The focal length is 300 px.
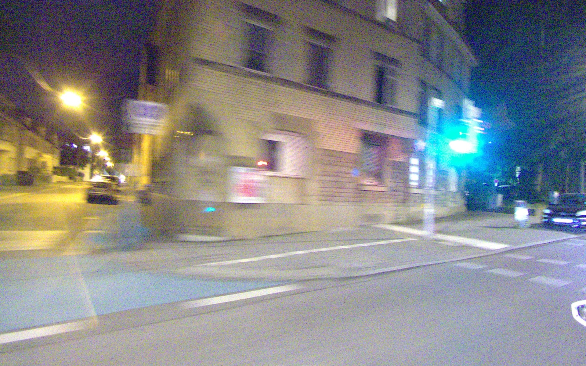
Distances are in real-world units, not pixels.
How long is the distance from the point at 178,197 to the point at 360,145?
713 centimetres

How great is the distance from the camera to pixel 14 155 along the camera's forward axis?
122 ft

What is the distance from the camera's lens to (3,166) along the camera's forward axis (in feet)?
110

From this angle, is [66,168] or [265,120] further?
[66,168]

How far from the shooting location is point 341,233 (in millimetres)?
9799

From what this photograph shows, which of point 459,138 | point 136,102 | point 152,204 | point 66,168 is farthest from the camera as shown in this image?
point 66,168

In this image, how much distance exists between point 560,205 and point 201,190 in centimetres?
1417

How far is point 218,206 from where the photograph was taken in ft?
29.5

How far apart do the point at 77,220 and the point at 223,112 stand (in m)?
7.67

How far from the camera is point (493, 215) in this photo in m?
16.5

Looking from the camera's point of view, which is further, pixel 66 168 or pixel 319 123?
pixel 66 168

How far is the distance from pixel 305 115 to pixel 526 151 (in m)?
17.4

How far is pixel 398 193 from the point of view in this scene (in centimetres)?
1326

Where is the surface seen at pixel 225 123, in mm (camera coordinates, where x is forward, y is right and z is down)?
(8856, -2051, -1745)

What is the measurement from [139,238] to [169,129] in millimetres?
4997

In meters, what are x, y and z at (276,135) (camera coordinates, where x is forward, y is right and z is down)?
(9.91, -0.64, -1.58)

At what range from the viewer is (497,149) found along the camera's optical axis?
20585 mm

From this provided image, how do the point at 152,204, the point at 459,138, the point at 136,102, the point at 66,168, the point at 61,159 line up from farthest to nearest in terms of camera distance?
the point at 61,159 → the point at 66,168 → the point at 152,204 → the point at 459,138 → the point at 136,102

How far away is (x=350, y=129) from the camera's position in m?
11.3

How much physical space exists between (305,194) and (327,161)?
141cm

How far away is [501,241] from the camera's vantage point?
881cm

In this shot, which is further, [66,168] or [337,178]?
[66,168]

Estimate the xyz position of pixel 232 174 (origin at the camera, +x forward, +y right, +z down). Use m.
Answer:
(8.89, -1.87, -0.31)
